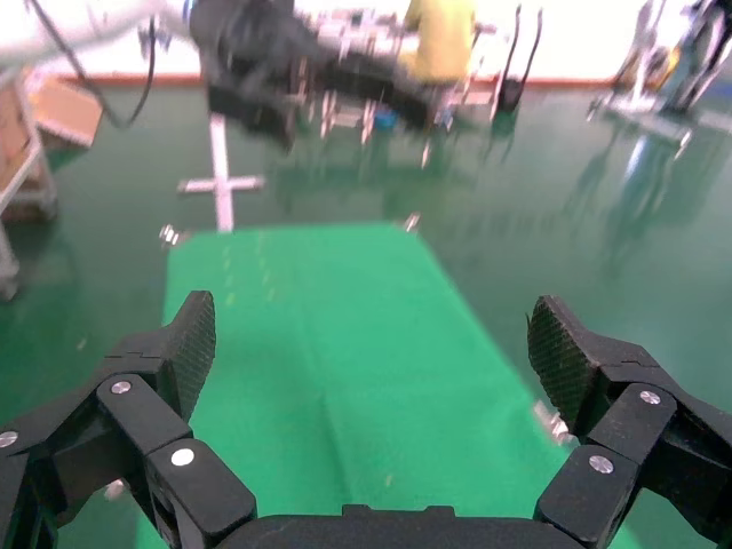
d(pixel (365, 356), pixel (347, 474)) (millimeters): 196
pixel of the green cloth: (336, 344)
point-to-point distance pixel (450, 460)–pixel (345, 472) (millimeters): 135
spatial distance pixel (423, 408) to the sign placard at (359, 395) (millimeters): not found
